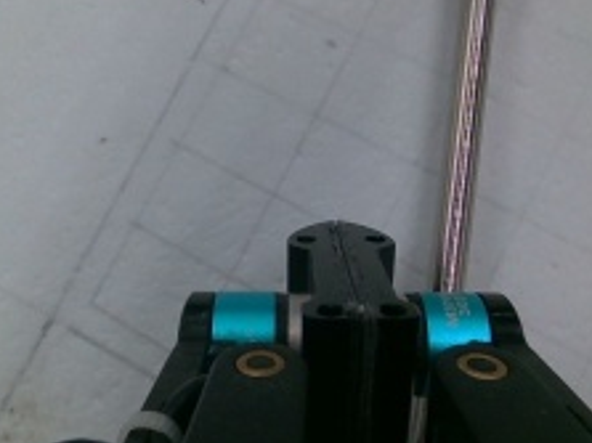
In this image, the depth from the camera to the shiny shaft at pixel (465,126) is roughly 0.123 metres.
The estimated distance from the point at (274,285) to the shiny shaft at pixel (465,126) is 0.052 metres.
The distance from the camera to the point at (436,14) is 0.127 metres.
